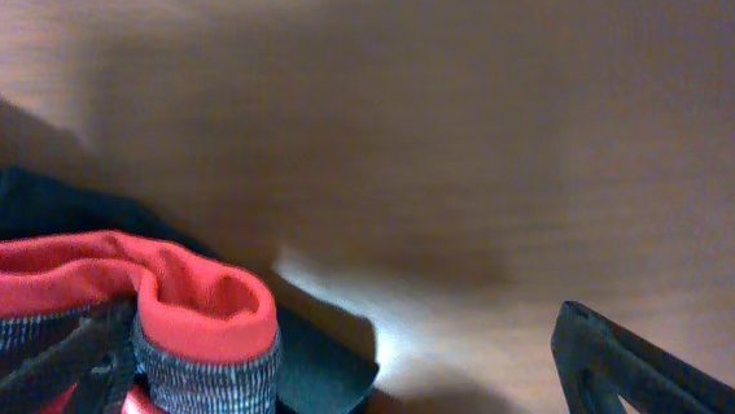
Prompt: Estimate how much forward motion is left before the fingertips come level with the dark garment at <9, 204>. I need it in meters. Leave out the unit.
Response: 0.010

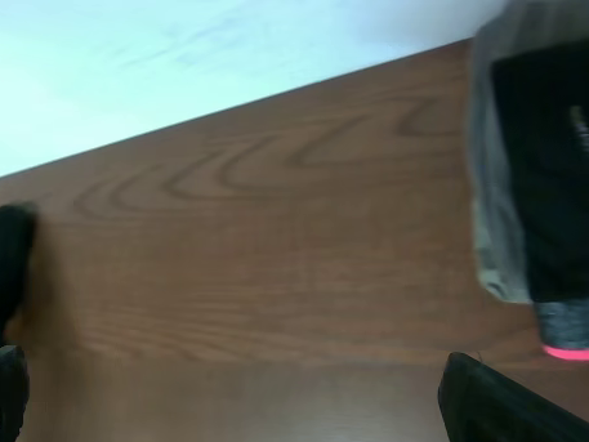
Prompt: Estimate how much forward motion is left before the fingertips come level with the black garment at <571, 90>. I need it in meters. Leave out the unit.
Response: 0.283

